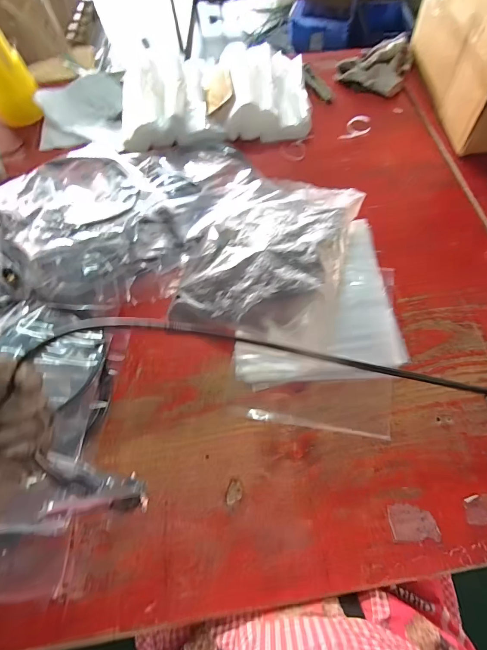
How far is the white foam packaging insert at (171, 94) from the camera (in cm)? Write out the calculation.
Edge pixels: (147, 48), (147, 151)
Physical span ~ 25.0 cm
Span in the image = 151 - 48 = 103 px
Focal length ~ 320 px
Depth = focal length * physical span / span in the image = 320 * 25.0 / 103 = 77.7 cm
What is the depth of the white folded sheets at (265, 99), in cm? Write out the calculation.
Edge pixels: (265, 42), (265, 143)
Physical span ~ 25.1 cm
Span in the image = 143 - 42 = 101 px
Depth = focal length * physical span / span in the image = 320 * 25.1 / 101 = 79.5 cm
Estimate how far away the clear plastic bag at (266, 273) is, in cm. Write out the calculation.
Edge pixels: (290, 181), (252, 336)
Physical span ~ 29.7 cm
Span in the image = sqrt((290 - 252)**2 + (336 - 181)**2) = 160 px
Depth = focal length * physical span / span in the image = 320 * 29.7 / 160 = 59.4 cm
